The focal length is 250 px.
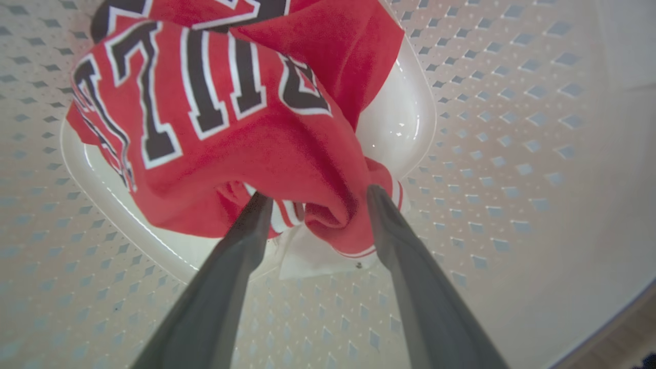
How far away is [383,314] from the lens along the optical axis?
135 millimetres

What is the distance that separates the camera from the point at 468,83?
168 mm

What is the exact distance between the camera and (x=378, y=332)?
128 mm

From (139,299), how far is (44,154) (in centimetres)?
10.6

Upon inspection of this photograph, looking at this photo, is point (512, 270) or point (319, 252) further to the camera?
point (319, 252)

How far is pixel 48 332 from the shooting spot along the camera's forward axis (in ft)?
0.381

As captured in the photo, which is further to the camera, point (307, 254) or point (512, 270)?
point (307, 254)

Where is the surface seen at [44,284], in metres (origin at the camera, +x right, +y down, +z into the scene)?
(-0.147, 0.056, 0.125)

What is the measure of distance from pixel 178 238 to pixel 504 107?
9.97 inches

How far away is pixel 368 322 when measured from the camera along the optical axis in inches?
5.34

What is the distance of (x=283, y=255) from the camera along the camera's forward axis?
21.6cm

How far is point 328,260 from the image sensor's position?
18.7 cm

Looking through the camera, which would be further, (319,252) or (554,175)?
(319,252)

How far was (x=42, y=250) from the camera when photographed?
0.131 m

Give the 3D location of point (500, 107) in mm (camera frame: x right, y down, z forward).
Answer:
(108, -44, 153)

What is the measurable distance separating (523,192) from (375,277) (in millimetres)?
95

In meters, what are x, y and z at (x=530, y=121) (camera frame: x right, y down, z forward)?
(0.113, -0.032, 0.137)

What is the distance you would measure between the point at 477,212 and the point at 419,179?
56 millimetres

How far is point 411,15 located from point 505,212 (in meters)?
0.142

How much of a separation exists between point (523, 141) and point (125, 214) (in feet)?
0.879

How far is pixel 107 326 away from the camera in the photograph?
0.139 meters
